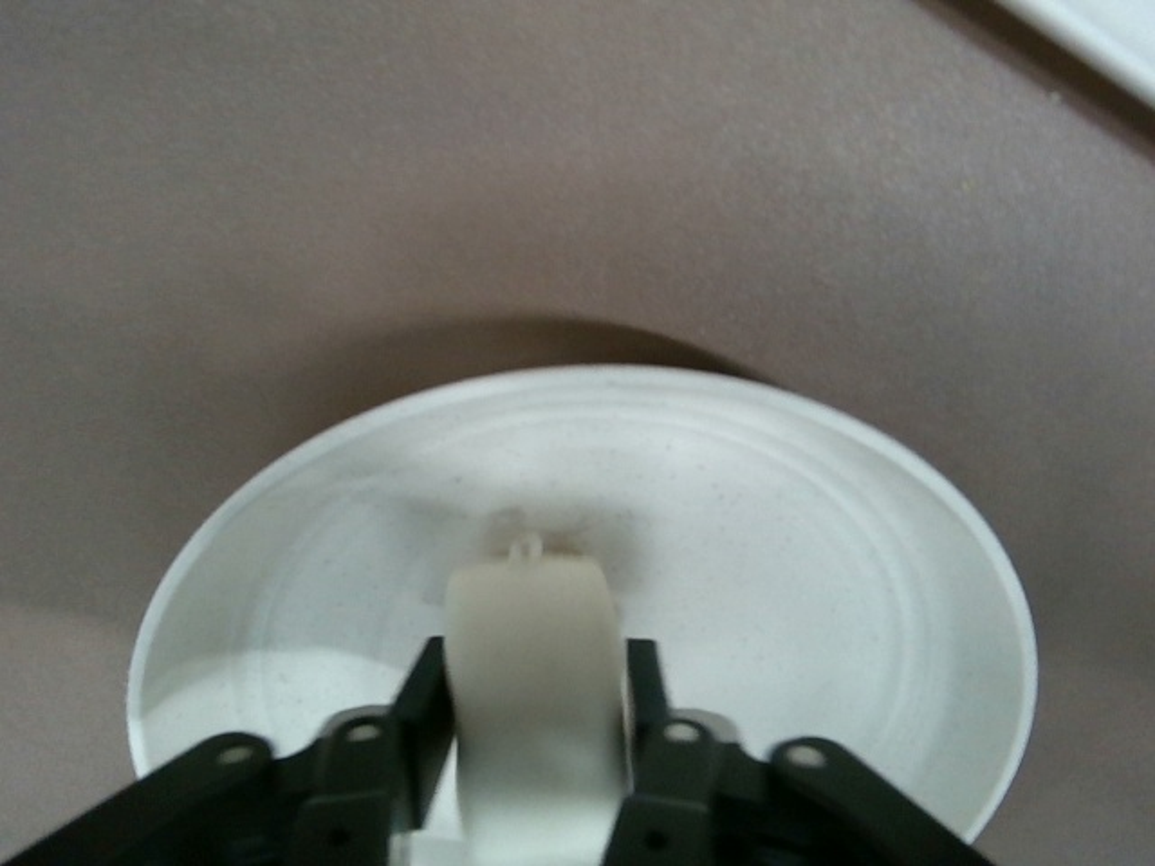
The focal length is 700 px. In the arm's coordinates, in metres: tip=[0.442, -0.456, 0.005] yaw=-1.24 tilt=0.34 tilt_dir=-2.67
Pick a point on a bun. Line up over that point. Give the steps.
Bun: at (535, 695)
Where the gripper would land: (539, 705)
Offset right in the image ≈ 0.000 m
Offset up in the image ≈ 0.028 m
Image right, in the arm's axes = (cos(yaw), sin(yaw)) = (cos(-1.24), sin(-1.24)) = (0.325, -0.946)
Image up, in the arm's axes = (-sin(yaw), cos(yaw)) = (0.946, 0.325)
Move = offset right · image right + offset up · image up = 0.000 · (0.325, -0.946) + 0.028 · (0.946, 0.325) = (0.026, 0.009) m
Target = tip + move = (0.442, -0.456) + (0.026, 0.009) = (0.468, -0.447) m
Distance to move = √(0.026² + 0.009²) = 0.028 m
Lined up before the move (within 0.02 m)? 0.028 ≥ 0.02, so no
